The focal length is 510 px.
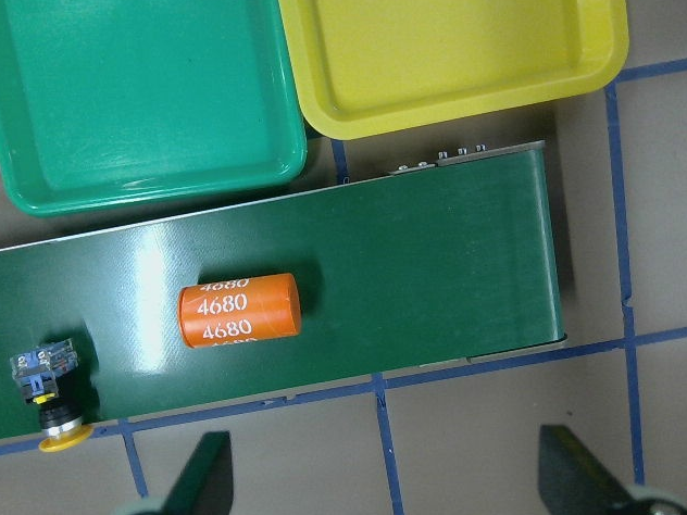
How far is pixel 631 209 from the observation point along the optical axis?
44.7 cm

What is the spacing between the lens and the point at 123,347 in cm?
39.3

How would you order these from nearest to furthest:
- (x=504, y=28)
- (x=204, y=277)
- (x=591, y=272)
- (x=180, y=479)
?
(x=180, y=479) → (x=204, y=277) → (x=504, y=28) → (x=591, y=272)

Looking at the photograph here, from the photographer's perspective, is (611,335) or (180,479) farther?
(611,335)

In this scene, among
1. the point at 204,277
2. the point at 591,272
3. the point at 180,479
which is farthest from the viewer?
the point at 591,272

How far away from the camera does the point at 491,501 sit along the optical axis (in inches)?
19.56

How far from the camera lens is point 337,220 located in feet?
1.237

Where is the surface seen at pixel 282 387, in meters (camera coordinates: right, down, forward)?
(-0.048, 0.102, 0.396)

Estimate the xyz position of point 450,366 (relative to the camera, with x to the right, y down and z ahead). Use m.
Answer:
(0.100, 0.102, 0.470)

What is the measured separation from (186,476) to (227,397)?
28.9 centimetres

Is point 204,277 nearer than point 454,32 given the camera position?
Yes

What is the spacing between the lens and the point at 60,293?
1.265 ft

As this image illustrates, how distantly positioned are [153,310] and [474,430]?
0.314 m

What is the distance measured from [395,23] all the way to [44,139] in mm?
311

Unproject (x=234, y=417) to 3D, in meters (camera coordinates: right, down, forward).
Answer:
(-0.103, 0.151, 0.476)

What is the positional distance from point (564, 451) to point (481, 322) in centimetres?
26.5

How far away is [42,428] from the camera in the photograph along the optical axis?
0.383m

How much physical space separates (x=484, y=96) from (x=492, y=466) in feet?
1.133

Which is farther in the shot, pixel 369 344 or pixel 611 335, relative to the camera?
pixel 611 335

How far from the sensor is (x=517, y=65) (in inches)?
16.64

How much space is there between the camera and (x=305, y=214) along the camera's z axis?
37.7cm

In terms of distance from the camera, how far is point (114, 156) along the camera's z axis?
0.432 m

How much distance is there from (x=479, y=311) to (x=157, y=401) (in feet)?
0.862
